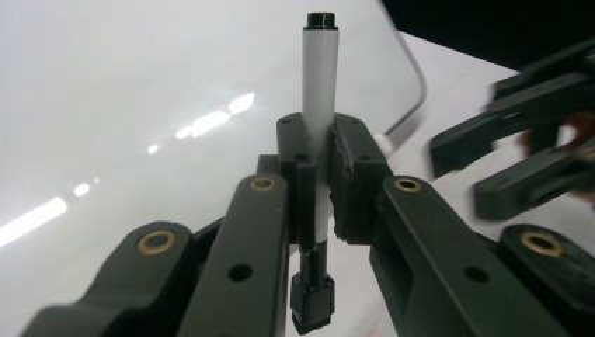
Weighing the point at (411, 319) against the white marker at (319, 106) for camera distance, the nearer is the point at (411, 319).
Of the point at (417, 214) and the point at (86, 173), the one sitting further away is the point at (86, 173).
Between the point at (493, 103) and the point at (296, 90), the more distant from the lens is the point at (296, 90).
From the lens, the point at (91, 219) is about 6.3 inches away.
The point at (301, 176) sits 3.2 inches from the camera.
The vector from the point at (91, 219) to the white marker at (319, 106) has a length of 5.4 inches.
